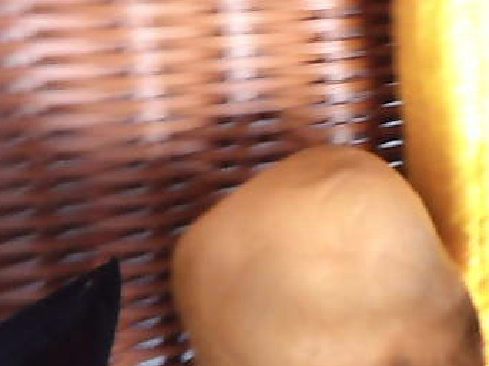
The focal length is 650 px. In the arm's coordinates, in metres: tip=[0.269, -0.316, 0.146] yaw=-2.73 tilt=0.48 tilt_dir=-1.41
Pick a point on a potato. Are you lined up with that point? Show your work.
Potato: pixel (327, 321)
Going straight down, the gripper lands at: (308, 280)
Error right in the picture: about 0.002 m
Error up in the picture: about -0.006 m
Picture right, in the arm's axes = (cos(yaw), sin(yaw)) = (cos(-2.73), sin(-2.73)) = (-0.916, -0.400)
Picture up, in the arm's axes = (-sin(yaw), cos(yaw)) = (0.400, -0.916)
Move = error right * picture right + error up * picture up = 0.002 * (-0.916, -0.400) + (-0.006) * (0.400, -0.916) = (-0.004, 0.005) m
New position = tip + move = (0.269, -0.316) + (-0.004, 0.005) = (0.265, -0.311) m
Distance to move = sqrt((-0.004)^2 + 0.005^2) = 0.006 m
Lined up (within 0.02 m)? 0.006 < 0.02, so yes
